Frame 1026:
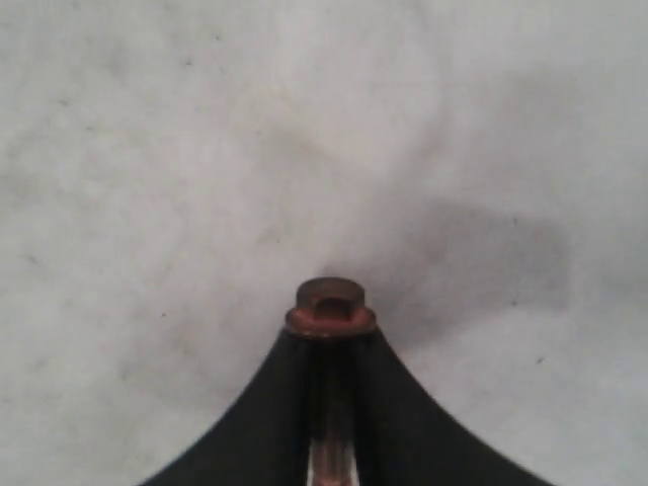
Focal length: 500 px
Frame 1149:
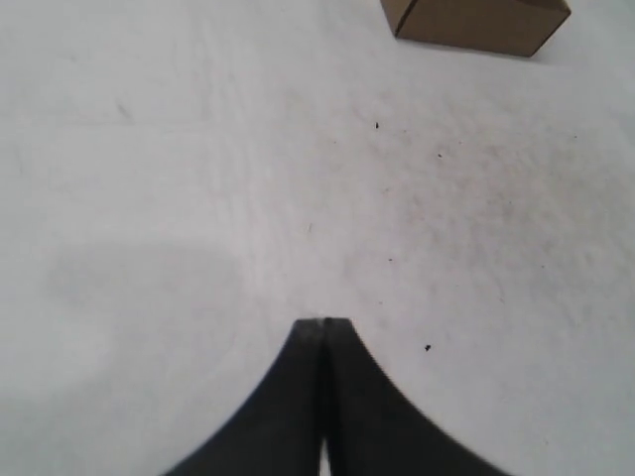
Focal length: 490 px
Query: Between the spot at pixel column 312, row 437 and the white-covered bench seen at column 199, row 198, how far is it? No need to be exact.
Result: approximately 21 cm
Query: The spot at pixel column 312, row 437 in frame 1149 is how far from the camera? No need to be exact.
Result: approximately 7 cm
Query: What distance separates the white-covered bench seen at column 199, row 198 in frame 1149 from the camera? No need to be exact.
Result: approximately 26 cm
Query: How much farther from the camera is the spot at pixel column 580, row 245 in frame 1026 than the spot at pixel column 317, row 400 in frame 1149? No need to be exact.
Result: 4 cm
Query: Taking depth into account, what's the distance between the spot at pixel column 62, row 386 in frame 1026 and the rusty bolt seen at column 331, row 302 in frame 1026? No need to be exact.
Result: approximately 7 cm
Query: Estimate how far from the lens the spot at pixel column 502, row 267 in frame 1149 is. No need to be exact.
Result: approximately 32 cm
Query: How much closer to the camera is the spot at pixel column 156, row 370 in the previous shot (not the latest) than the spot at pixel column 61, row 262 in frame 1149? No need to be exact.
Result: 10 cm
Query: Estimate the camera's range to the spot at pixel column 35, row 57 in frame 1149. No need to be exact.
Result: approximately 27 cm
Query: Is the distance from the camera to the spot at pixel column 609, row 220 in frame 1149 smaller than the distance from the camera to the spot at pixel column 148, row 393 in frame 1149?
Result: no
